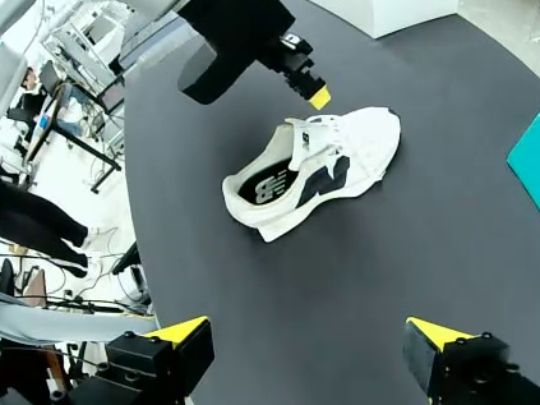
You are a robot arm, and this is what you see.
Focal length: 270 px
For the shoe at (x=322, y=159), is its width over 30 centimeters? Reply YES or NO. NO.
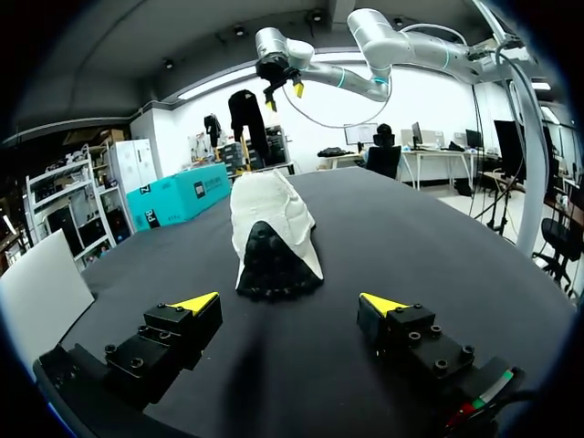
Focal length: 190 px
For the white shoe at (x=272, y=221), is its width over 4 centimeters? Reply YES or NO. YES.
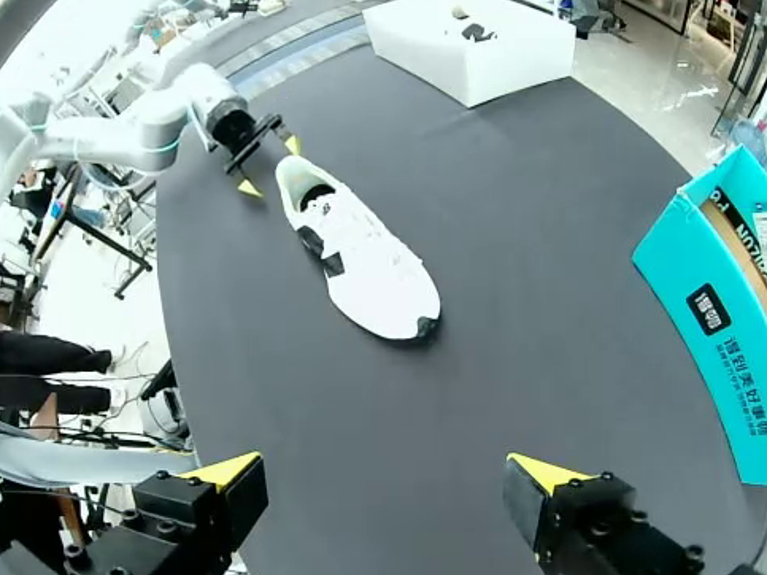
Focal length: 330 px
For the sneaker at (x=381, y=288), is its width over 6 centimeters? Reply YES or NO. YES.
